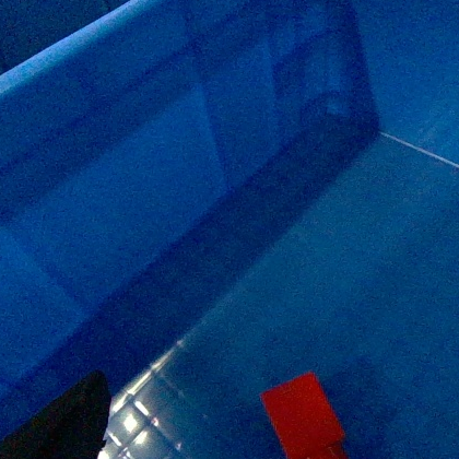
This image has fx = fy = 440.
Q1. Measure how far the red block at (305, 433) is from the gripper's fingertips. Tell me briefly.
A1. 5.0 in, roughly.

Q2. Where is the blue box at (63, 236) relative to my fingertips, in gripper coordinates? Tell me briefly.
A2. Shift 4.6 in left, 1.7 in down and 5.6 in forward.

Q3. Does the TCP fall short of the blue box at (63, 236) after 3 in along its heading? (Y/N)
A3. Y

